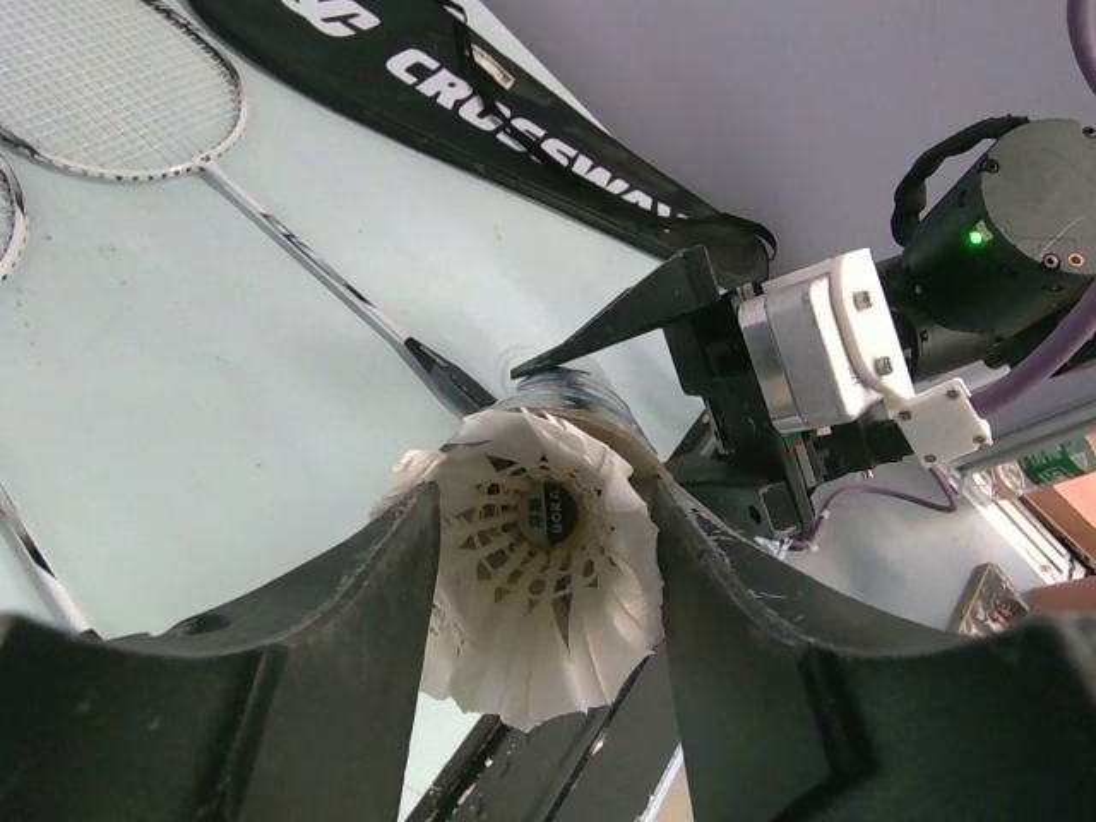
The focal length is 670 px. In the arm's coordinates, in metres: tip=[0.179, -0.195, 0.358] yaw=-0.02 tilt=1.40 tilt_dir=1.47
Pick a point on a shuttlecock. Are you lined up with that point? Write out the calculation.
Shuttlecock: at (545, 617)
Spot straight below the gripper: (515, 518)
Gap right in the image ≈ 0.008 m
Gap up in the image ≈ -0.022 m
Image right, in the arm's axes = (cos(yaw), sin(yaw)) = (cos(-0.02), sin(-0.02)) = (1.000, -0.020)
Image up, in the arm's axes = (-sin(yaw), cos(yaw)) = (0.020, 1.000)
Move = gap right × image right + gap up × image up = 0.008 × (1.000, -0.020) + (-0.022) × (0.020, 1.000) = (0.008, -0.022) m
Target = tip + move = (0.179, -0.195) + (0.008, -0.022) = (0.187, -0.217) m
Distance to move = √(0.008² + (-0.022)²) = 0.023 m
Lined up (within 0.02 m)? 0.023 ≥ 0.02, so no
